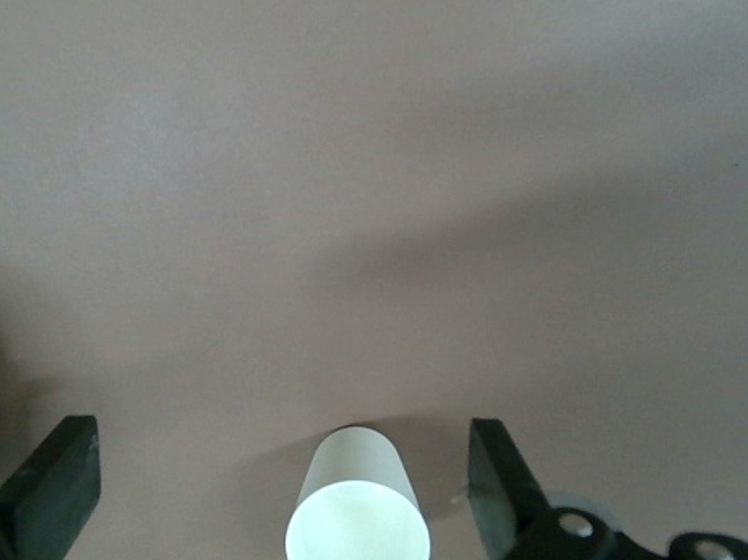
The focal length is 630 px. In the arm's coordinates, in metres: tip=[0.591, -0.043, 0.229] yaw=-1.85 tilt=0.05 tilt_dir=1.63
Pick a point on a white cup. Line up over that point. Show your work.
White cup: at (356, 536)
Going straight down, the gripper lands at: (324, 274)
Offset right in the image ~ 0.018 m
Offset up in the image ~ -0.128 m
Image right, in the arm's axes = (cos(yaw), sin(yaw)) = (cos(-1.85), sin(-1.85)) = (-0.276, -0.961)
Image up, in the arm's axes = (-sin(yaw), cos(yaw)) = (0.961, -0.276)
Move = offset right * image right + offset up * image up = 0.018 * (-0.276, -0.961) + (-0.128) * (0.961, -0.276) = (-0.128, 0.018) m
Goal = tip + move = (0.591, -0.043) + (-0.128, 0.018) = (0.463, -0.025) m
Distance to move = sqrt((-0.128)**2 + 0.018**2) = 0.129 m
Lined up before moving (within 0.02 m)? 0.129 >= 0.02, so no
